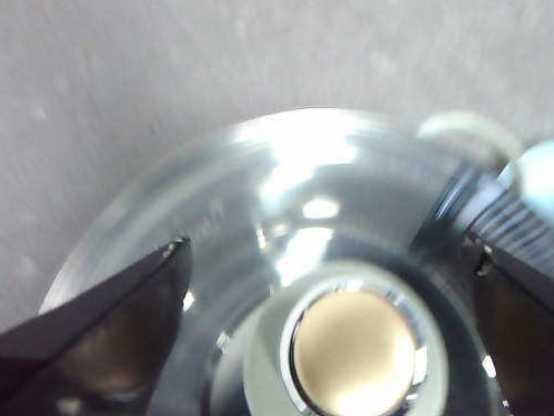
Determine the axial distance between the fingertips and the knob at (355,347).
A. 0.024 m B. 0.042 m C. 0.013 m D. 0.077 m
C
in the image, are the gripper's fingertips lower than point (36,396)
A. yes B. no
B
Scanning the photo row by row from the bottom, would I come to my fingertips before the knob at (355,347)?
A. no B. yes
A
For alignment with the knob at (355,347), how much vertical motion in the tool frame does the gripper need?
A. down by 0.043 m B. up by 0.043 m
A
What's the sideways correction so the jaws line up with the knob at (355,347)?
right by 0.009 m
